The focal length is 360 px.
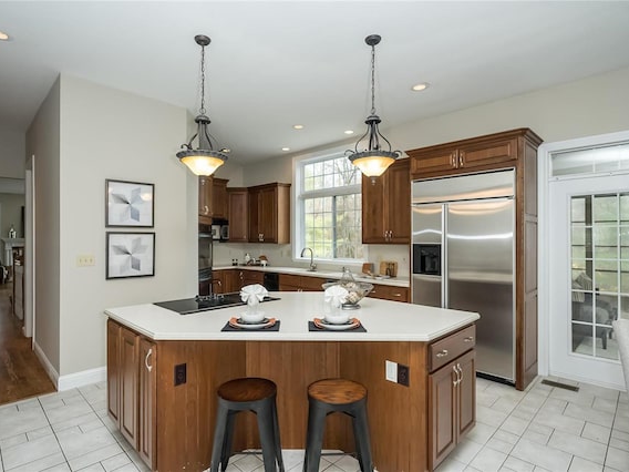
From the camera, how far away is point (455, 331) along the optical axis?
2187 millimetres

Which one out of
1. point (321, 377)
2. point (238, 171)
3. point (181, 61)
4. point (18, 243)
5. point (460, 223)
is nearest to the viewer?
point (321, 377)

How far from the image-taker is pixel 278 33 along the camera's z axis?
2.61 metres

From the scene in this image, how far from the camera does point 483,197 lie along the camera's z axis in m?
3.54

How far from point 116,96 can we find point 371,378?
3485 mm

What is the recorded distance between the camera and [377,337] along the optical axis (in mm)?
1839

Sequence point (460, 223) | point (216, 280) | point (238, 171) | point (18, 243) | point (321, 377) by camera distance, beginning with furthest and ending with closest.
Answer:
point (18, 243) > point (238, 171) > point (216, 280) > point (460, 223) > point (321, 377)

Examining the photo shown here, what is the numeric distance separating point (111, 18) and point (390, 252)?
3.87m

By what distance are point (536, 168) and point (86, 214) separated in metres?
4.44

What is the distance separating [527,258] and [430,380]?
6.94 feet

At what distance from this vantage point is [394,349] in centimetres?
201

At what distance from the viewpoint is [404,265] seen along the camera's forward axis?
4740mm

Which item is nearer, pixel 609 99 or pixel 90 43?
pixel 90 43

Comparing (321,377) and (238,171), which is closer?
(321,377)

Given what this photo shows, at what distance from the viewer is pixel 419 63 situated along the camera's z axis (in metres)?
3.08

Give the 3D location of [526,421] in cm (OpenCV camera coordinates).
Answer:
(160, 140, 277)

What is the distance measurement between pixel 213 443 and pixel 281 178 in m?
5.05

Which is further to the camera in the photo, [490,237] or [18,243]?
[18,243]

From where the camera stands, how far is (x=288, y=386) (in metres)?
2.29

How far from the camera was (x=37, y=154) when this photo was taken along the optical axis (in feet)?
13.4

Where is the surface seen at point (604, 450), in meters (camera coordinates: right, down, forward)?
(1.88, 1.39, 2.40)

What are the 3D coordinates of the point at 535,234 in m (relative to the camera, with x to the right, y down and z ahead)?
(2.20, -0.02, 3.66)

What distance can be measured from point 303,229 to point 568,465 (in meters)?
4.71
